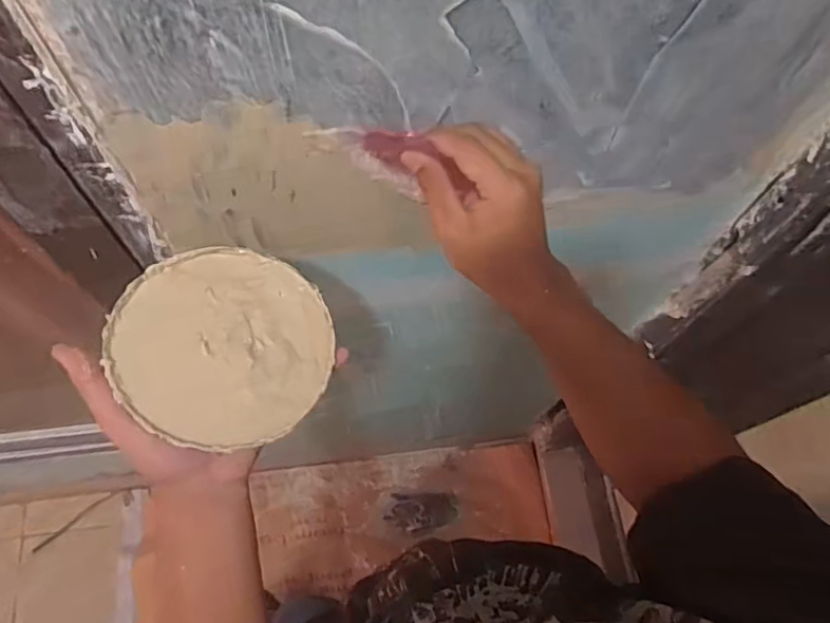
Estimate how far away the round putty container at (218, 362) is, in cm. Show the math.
Edge pixels: (102, 346), (336, 346)
Real size ~ 16.4 cm
Size in pixels = 336 - 102 = 234 px
Focal length ~ 610 px
Depth = focal length * real size / size in pixels = 610 * 16.4 / 234 = 42.8 cm
